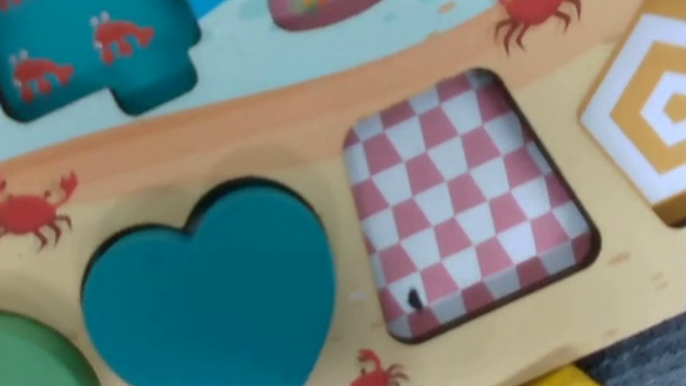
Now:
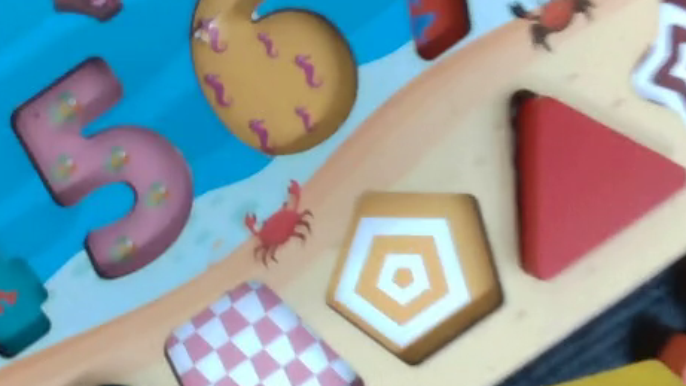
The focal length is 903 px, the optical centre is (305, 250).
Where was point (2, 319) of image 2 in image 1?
[128, 63]
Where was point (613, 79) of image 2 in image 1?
out of view
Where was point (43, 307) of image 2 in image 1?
[192, 53]
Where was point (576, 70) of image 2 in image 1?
out of view
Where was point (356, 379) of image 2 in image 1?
[585, 234]
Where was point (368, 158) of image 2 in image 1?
out of view
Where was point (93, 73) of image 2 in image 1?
out of view
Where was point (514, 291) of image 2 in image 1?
out of view
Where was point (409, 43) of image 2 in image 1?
out of view
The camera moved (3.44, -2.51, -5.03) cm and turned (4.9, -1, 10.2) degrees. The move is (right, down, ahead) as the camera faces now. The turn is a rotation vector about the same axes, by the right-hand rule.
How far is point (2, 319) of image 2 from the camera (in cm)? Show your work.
In image 1: (128, 63)
Lens distortion: small
With the camera's turn undone = (128, 63) rotated by (-4.9, 1, -10.2) degrees = (123, 175)
Parallax in y = 175 - 319 = -144 px
Pixels from centre = 175 - 250 = -75 px
Depth = (focal length * move down - pixels from centre * move ahead) / parallax = (903 * (-2.51) - (-75) * (-5.03)) / (-144) = (-2266.53 - 377.25) / (-144) = -2643.78 / (-144) = 18.4 cm
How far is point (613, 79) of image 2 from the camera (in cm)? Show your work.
In image 1: out of view, so can't triangulate
Depth by eye: about 18.2 cm
